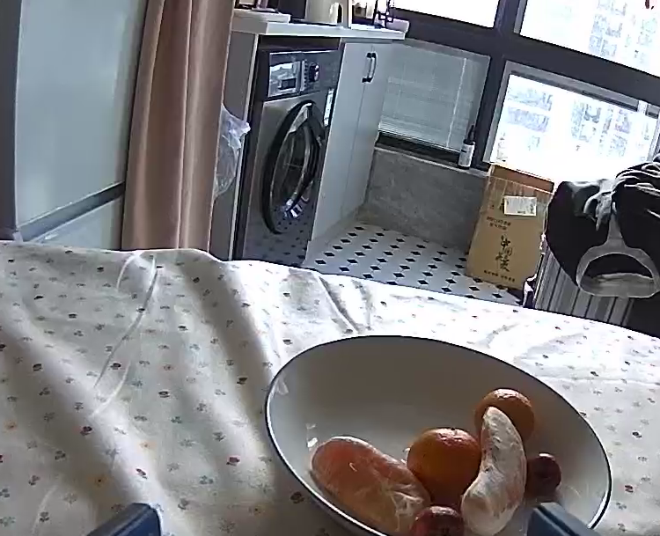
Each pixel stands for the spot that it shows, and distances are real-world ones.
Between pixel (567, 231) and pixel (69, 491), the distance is 1.20 metres.
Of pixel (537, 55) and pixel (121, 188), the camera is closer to pixel (121, 188).
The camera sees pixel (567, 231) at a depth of 1.31 metres.
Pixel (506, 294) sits 2.54 metres from the camera.
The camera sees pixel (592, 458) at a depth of 0.36 metres.
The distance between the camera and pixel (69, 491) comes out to 0.31 metres.
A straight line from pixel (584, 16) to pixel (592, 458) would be 2.66 metres long.
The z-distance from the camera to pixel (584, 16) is 2.54 metres.
